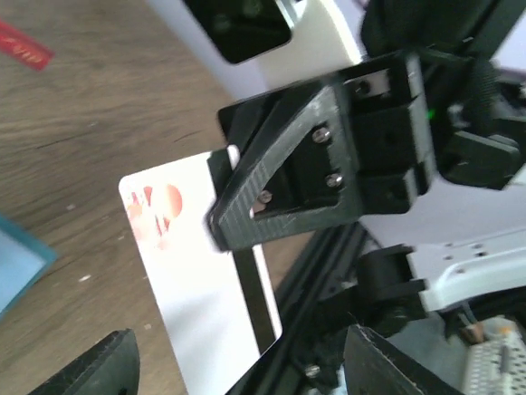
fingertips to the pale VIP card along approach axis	32 mm
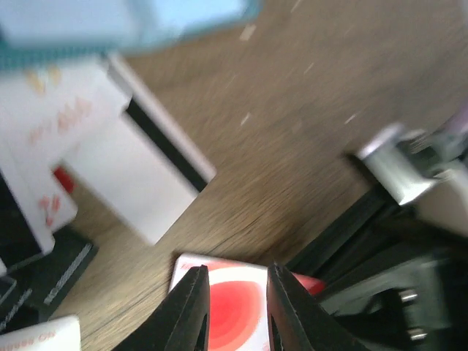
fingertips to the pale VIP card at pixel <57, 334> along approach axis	10 mm
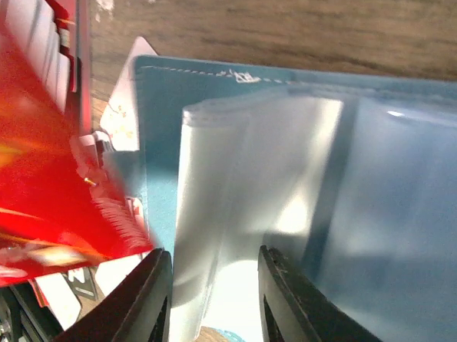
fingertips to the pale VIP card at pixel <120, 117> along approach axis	63 mm
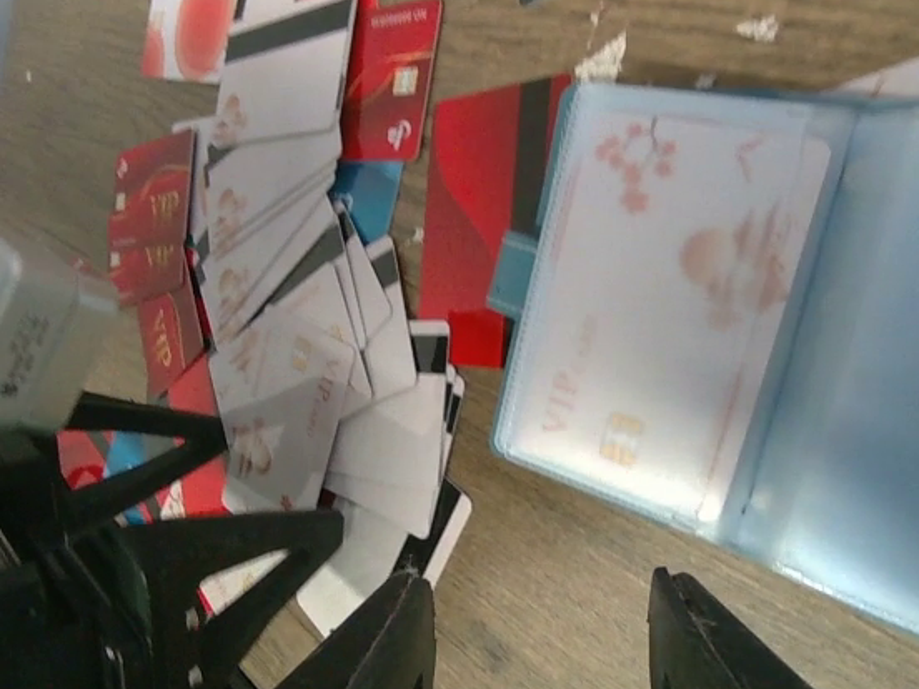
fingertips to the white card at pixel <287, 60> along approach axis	209 mm
